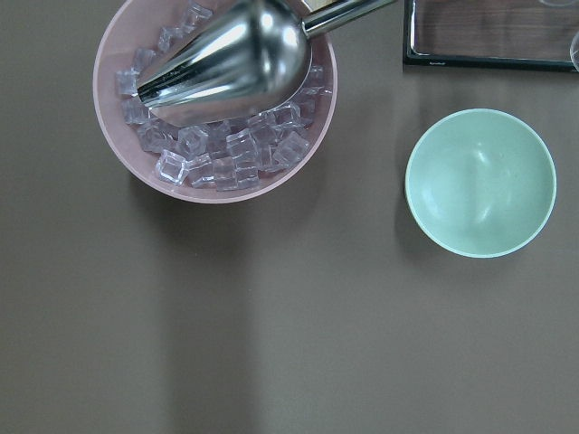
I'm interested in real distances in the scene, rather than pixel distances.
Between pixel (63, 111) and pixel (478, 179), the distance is 433 millimeters.
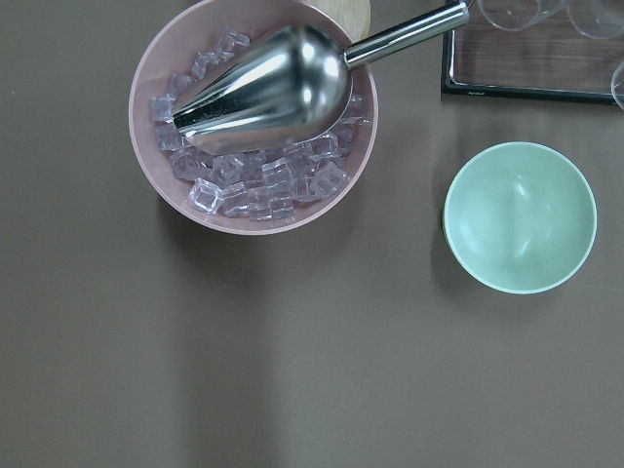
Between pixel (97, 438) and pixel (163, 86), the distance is 340 millimeters.
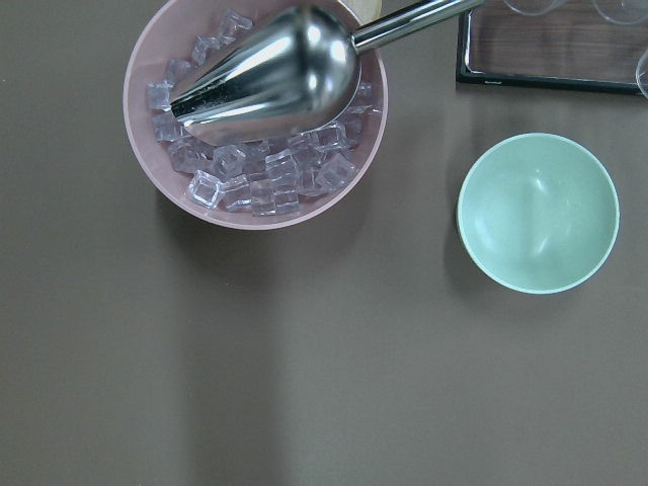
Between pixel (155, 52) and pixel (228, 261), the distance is 188 millimeters.
